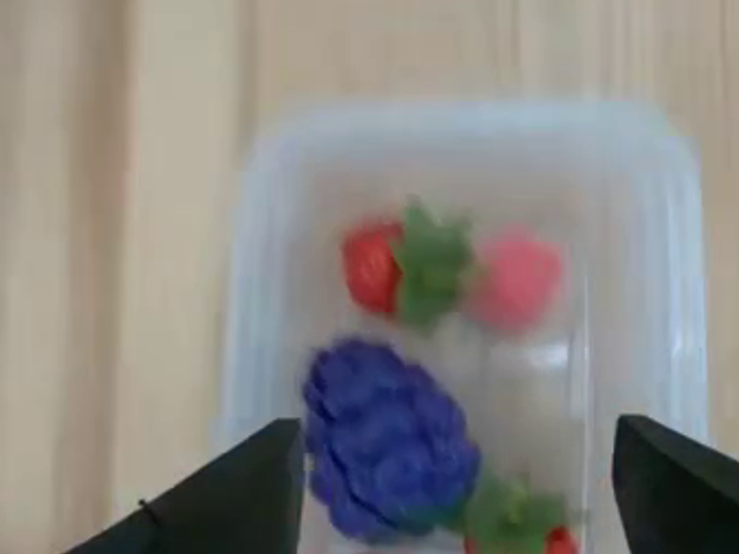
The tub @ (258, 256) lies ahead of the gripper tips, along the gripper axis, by 14.4 cm.
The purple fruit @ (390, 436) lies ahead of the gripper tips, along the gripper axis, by 7.2 cm.
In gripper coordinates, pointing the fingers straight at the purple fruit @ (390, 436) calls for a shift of 1.0 cm left and 3.9 cm down.
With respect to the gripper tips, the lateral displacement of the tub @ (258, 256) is 5.6 cm left.
